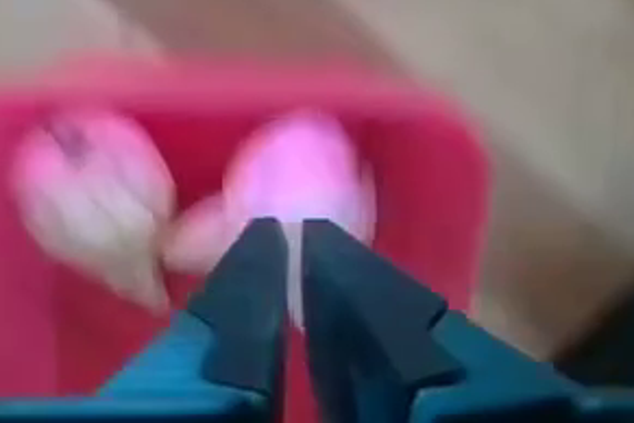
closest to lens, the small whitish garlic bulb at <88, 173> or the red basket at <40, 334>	the small whitish garlic bulb
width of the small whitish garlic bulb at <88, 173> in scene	4.3cm
